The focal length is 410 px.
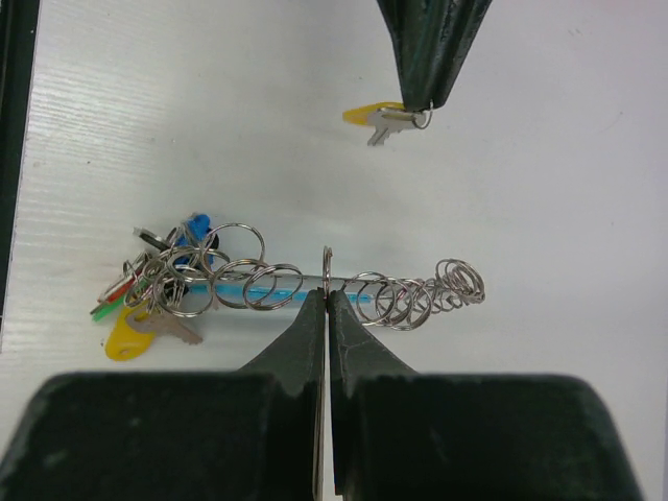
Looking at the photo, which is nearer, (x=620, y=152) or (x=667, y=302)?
(x=620, y=152)

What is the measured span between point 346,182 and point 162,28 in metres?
0.145

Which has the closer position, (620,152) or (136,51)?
(136,51)

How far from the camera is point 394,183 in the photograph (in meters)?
0.310

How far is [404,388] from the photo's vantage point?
33 millimetres

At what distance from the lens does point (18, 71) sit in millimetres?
198

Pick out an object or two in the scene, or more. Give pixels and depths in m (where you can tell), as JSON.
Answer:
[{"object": "keyring", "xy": [328, 273]}, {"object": "yellow-headed key", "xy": [384, 119], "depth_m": 0.173}]

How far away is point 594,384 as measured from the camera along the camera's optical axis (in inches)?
17.51

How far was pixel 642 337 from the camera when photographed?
1.624ft

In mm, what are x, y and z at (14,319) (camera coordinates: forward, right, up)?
(198, -157, -33)

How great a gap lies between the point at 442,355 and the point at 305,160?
19.2 cm

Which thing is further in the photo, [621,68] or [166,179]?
[621,68]

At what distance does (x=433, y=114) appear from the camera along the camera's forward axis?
0.330m

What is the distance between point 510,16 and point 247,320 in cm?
36.2

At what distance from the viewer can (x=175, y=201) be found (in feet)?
0.768

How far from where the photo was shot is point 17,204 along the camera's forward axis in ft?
0.652

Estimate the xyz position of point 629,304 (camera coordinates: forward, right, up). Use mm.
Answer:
(480, 353, -62)
